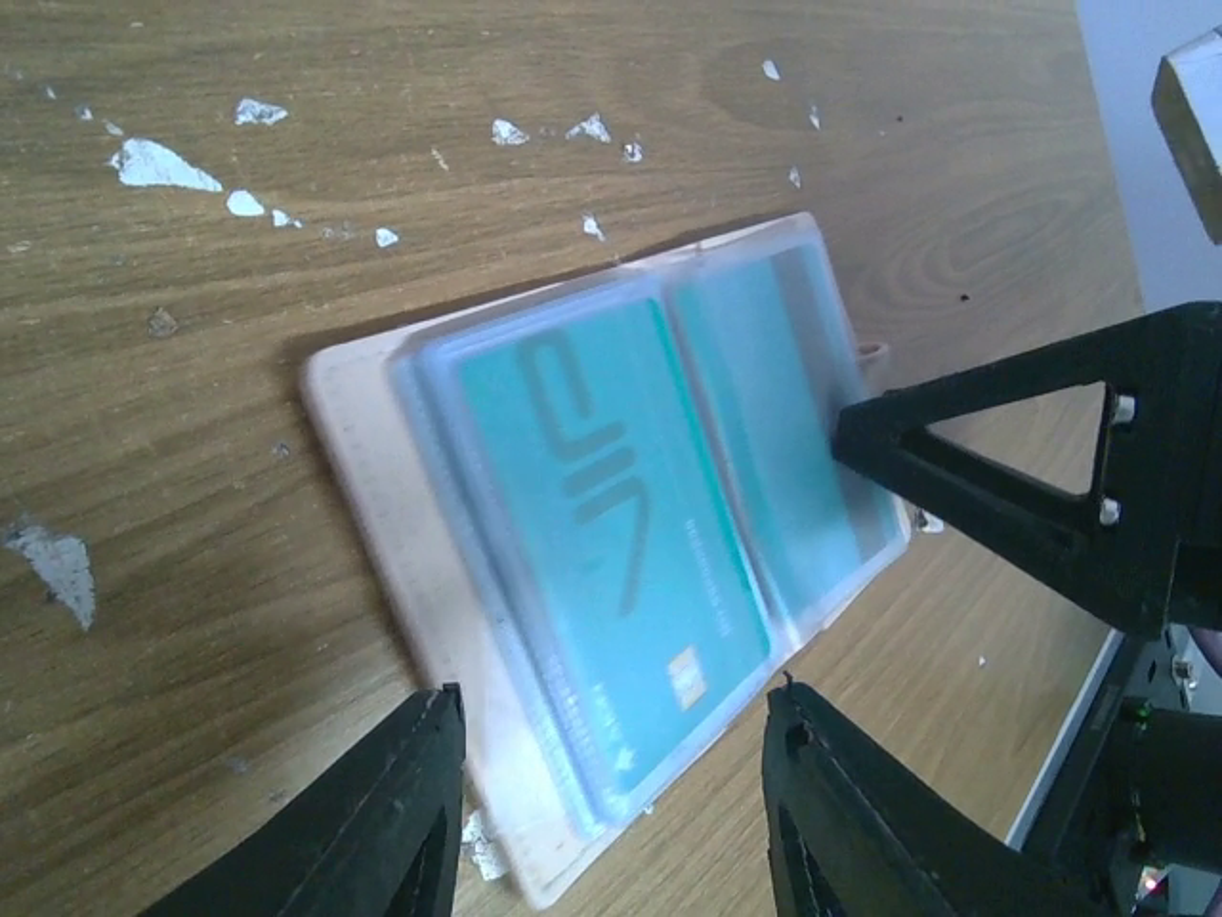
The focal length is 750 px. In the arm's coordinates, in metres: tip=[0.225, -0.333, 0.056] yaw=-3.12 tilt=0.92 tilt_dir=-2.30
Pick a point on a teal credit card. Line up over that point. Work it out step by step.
Teal credit card: pixel (579, 457)
Where the gripper would land: (450, 704)
Error right in the picture ≈ 0.024 m
Error up in the picture ≈ 0.043 m
Picture right, in the arm's axes = (cos(yaw), sin(yaw)) = (cos(-3.12), sin(-3.12)) = (-1.000, -0.022)
Picture up, in the arm's axes = (-sin(yaw), cos(yaw)) = (0.022, -1.000)
Move = error right · picture right + error up · picture up = 0.024 · (-1.000, -0.022) + 0.043 · (0.022, -1.000) = (-0.023, -0.044) m
Goal = tip + move = (0.225, -0.333) + (-0.023, -0.044) = (0.202, -0.377) m
Length of the move = √((-0.023)² + (-0.044)²) = 0.050 m
Lined up before moving (within 0.02 m)? 0.050 ≥ 0.02, so no
